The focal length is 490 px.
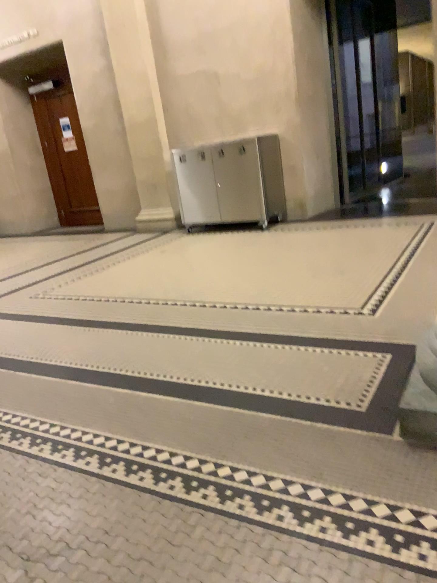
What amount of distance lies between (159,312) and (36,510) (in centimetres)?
181

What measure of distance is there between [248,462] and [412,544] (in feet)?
1.84

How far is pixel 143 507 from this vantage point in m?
1.48

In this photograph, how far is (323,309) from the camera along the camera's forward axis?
2844mm

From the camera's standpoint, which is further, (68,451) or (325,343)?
(325,343)

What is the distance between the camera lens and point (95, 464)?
1.72m

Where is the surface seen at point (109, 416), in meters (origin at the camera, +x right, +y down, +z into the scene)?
(-0.45, 0.55, 2.03)

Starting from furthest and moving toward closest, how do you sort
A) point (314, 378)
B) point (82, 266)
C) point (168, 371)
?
point (82, 266) > point (168, 371) > point (314, 378)

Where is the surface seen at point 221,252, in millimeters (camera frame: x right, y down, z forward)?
(33, -315, 4727)

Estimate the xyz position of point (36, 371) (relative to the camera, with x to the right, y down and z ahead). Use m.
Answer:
(-0.97, 0.46, 2.59)

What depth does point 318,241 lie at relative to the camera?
466cm

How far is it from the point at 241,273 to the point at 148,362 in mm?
1550

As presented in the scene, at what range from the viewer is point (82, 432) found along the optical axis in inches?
76.3

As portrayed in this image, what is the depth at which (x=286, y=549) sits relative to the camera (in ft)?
4.07

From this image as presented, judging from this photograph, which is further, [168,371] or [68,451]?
[168,371]

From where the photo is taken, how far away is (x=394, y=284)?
3104 mm

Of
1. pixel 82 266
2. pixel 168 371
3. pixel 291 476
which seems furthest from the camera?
pixel 82 266

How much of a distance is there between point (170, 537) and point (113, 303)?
2.41 m

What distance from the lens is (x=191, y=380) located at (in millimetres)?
2225

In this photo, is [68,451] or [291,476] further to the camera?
[68,451]

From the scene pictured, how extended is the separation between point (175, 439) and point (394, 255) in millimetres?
2632

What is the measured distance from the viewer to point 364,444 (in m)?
1.61

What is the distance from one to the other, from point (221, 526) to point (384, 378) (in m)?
0.96
